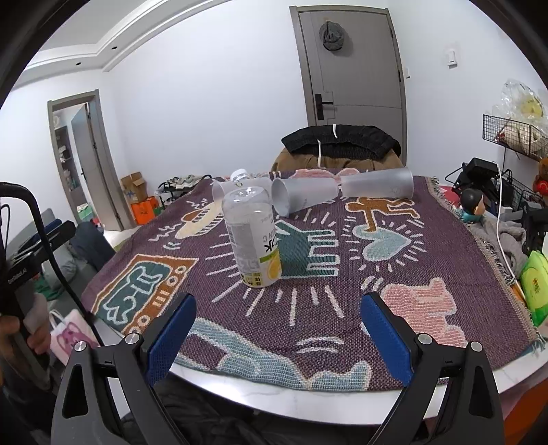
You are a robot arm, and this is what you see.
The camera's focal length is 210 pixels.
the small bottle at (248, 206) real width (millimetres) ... 58
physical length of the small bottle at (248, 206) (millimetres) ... 135
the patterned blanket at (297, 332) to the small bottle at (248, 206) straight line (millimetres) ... 156
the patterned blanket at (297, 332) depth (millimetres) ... 220
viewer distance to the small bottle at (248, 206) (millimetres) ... 240
